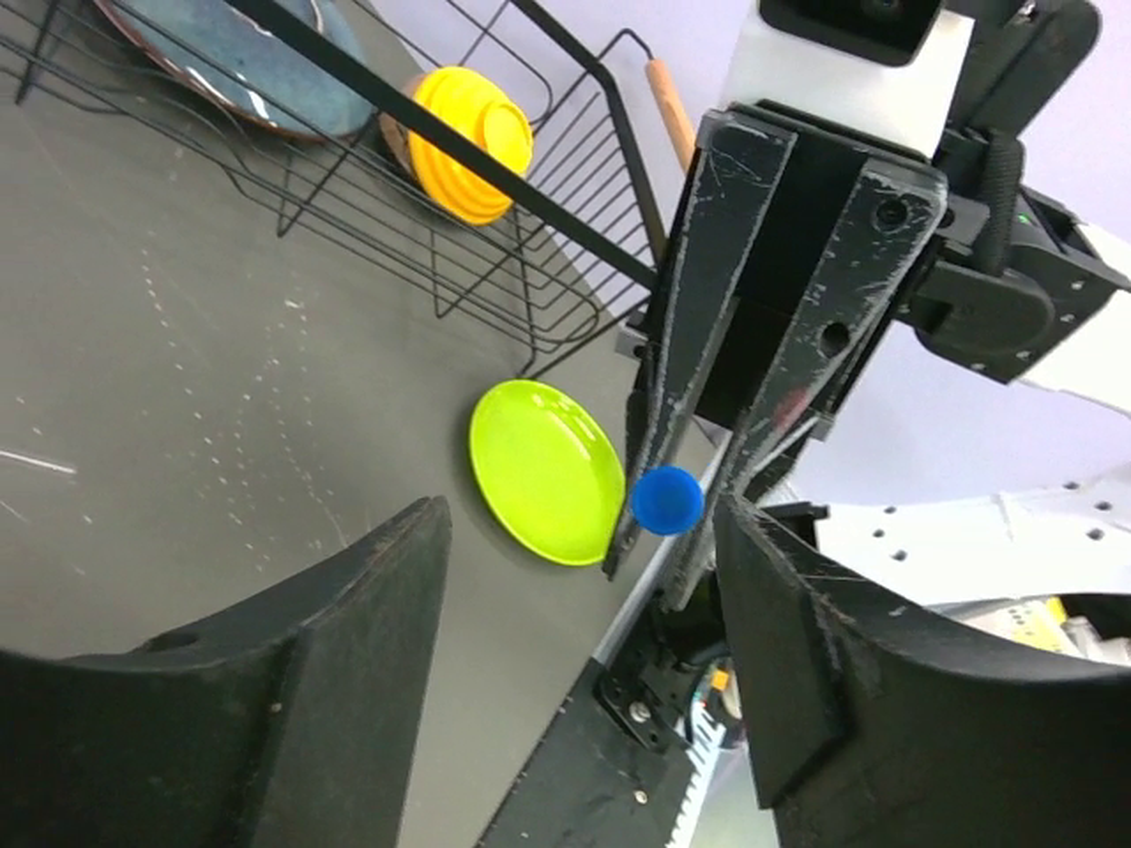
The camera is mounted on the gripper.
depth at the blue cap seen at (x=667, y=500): 5 inches.
